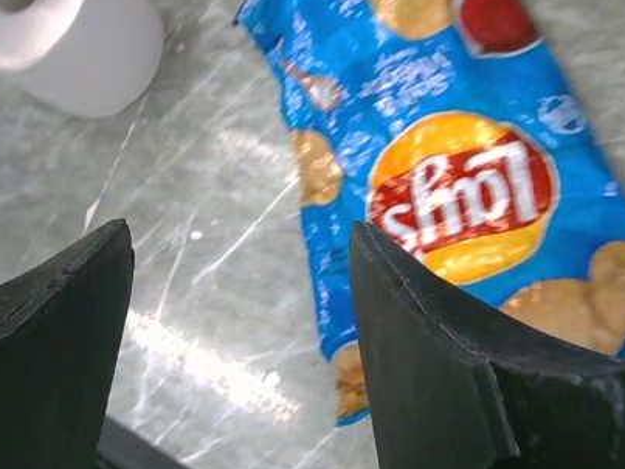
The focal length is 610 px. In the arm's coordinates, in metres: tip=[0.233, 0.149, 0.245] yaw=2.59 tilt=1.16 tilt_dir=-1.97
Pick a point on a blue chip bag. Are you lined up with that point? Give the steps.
Blue chip bag: pixel (439, 126)
Going straight down, the gripper lands at: (390, 289)
Offset right in the picture ≈ 0.038 m
Offset up in the picture ≈ 0.088 m
Picture right, in the arm's axes = (cos(yaw), sin(yaw)) = (cos(2.59), sin(2.59)) = (-0.852, 0.524)
Picture up, in the arm's axes = (-sin(yaw), cos(yaw)) = (-0.524, -0.852)
Move = offset right · picture right + offset up · picture up = 0.038 · (-0.852, 0.524) + 0.088 · (-0.524, -0.852) = (-0.078, -0.055) m
Goal = tip + move = (0.233, 0.149) + (-0.078, -0.055) = (0.155, 0.094) m
Distance to move = √((-0.078)² + (-0.055)²) = 0.095 m
Lined up (within 0.02 m)? 0.095 ≥ 0.02, so no
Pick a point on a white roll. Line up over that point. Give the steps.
White roll: pixel (78, 36)
Going straight down, the gripper lands at: (390, 289)
Offset right in the picture ≈ -0.168 m
Offset up in the picture ≈ 0.150 m
Picture right, in the arm's axes = (cos(yaw), sin(yaw)) = (cos(2.59), sin(2.59)) = (-0.852, 0.524)
Picture up, in the arm's axes = (-sin(yaw), cos(yaw)) = (-0.524, -0.852)
Move = offset right · picture right + offset up · picture up = -0.168 · (-0.852, 0.524) + 0.150 · (-0.524, -0.852) = (0.065, -0.216) m
Goal = tip + move = (0.233, 0.149) + (0.065, -0.216) = (0.298, -0.067) m
Distance to move = √(0.065² + (-0.216)²) = 0.226 m
Lined up already (within 0.02 m)? 0.226 ≥ 0.02, so no
